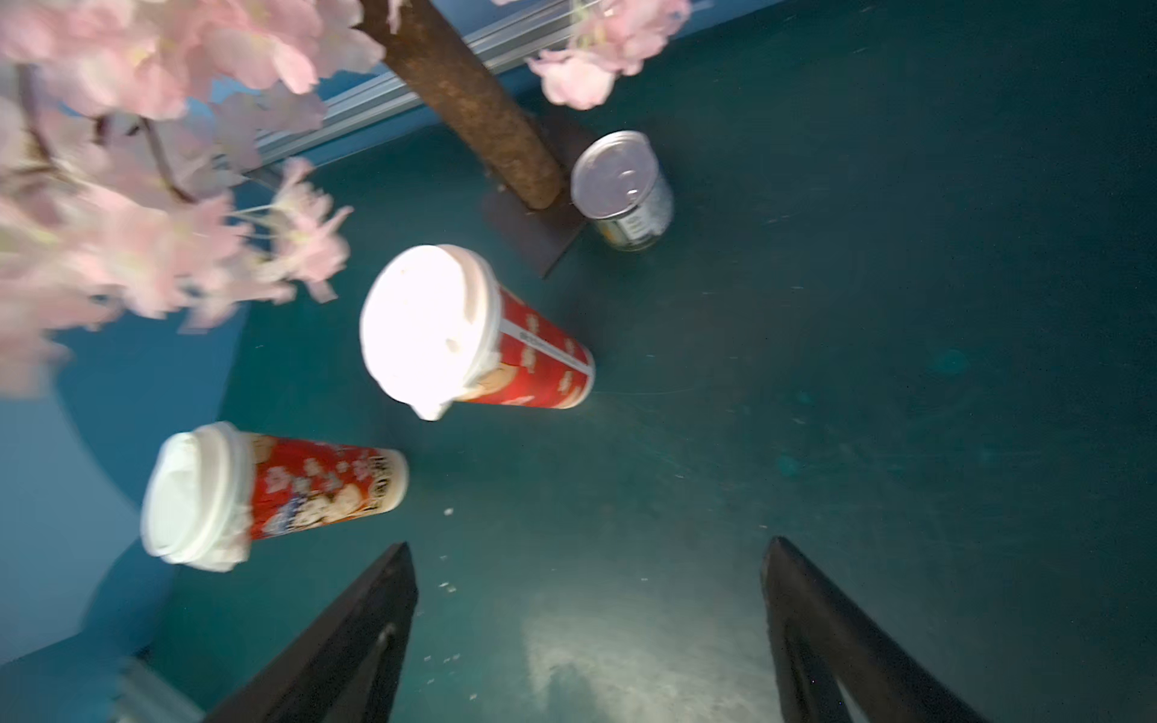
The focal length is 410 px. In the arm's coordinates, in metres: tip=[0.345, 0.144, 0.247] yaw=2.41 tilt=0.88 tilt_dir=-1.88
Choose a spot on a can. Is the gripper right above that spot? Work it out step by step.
Can: pixel (620, 191)
Spot straight below the gripper: (723, 522)
Gap right in the picture ≈ -0.047 m
Gap up in the picture ≈ 0.237 m
Picture right, in the arm's axes = (cos(yaw), sin(yaw)) = (cos(2.41), sin(2.41)) = (-0.744, 0.668)
Picture up, in the arm's axes = (-sin(yaw), cos(yaw)) = (-0.668, -0.744)
Move = gap right × picture right + gap up × picture up = -0.047 × (-0.744, 0.668) + 0.237 × (-0.668, -0.744) = (-0.123, -0.208) m
Target = tip + move = (0.345, 0.144) + (-0.123, -0.208) = (0.222, -0.064) m
Distance to move = √((-0.123)² + (-0.208)²) = 0.242 m
Lined up (within 0.02 m)? 0.242 ≥ 0.02, so no
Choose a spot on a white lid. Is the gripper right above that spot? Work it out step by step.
White lid: pixel (431, 309)
Spot straight below the gripper: (723, 522)
Gap right in the picture ≈ -0.129 m
Gap up in the picture ≈ 0.112 m
Picture right, in the arm's axes = (cos(yaw), sin(yaw)) = (cos(2.41), sin(2.41)) = (-0.744, 0.668)
Picture up, in the arm's axes = (-sin(yaw), cos(yaw)) = (-0.668, -0.744)
Move = gap right × picture right + gap up × picture up = -0.129 × (-0.744, 0.668) + 0.112 × (-0.668, -0.744) = (0.021, -0.170) m
Target = tip + move = (0.345, 0.144) + (0.021, -0.170) = (0.366, -0.026) m
Distance to move = √(0.021² + (-0.170)²) = 0.171 m
Lined up (within 0.02 m)? 0.171 ≥ 0.02, so no
